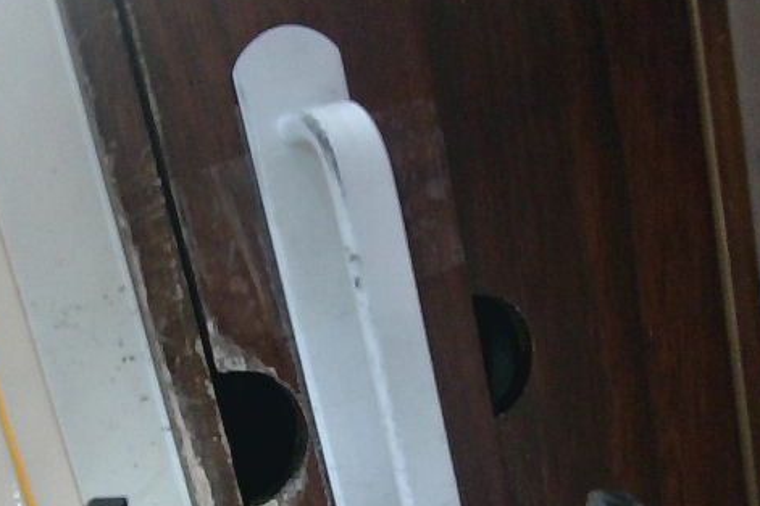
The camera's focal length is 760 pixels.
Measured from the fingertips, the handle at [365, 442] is 4 centimeters away.
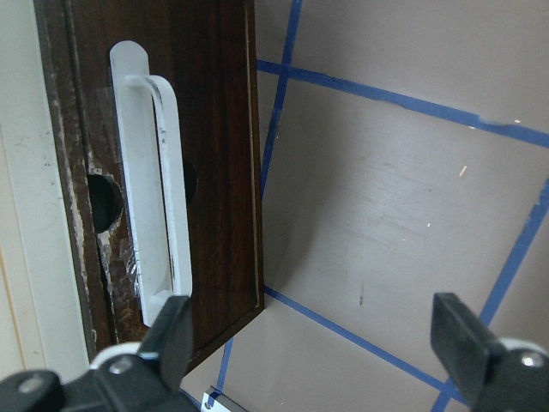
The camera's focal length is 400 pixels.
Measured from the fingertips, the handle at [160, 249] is 16 centimeters away.
